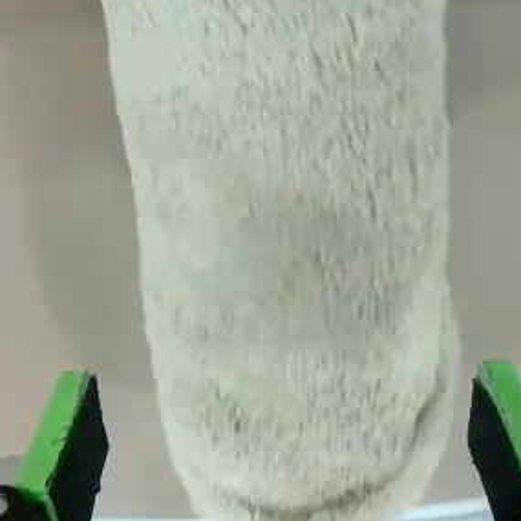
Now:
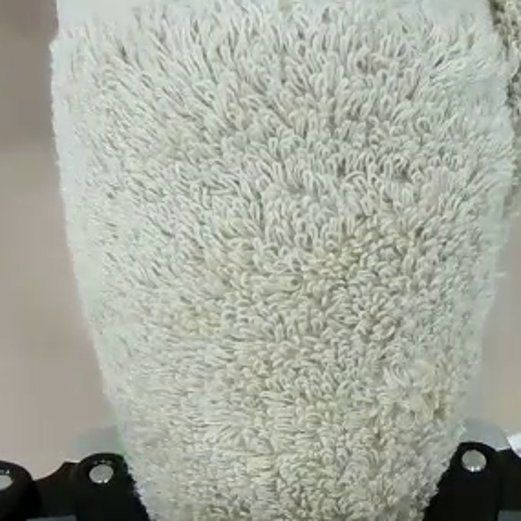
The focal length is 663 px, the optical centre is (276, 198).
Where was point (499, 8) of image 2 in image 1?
moved
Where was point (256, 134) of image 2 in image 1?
moved
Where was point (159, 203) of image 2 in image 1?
moved
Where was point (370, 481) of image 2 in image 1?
moved
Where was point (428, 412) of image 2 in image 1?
moved
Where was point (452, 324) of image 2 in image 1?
moved
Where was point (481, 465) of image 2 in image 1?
on the gripper
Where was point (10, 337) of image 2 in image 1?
out of view
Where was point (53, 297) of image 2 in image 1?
out of view
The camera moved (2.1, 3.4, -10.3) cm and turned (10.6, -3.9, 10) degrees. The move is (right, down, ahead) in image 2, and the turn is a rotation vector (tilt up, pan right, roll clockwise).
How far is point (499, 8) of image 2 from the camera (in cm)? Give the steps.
In image 1: it moved, so can't triangulate
Depth ≈ 9.0 cm
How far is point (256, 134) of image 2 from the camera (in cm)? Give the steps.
In image 1: it moved, so can't triangulate
Depth ≈ 8.0 cm
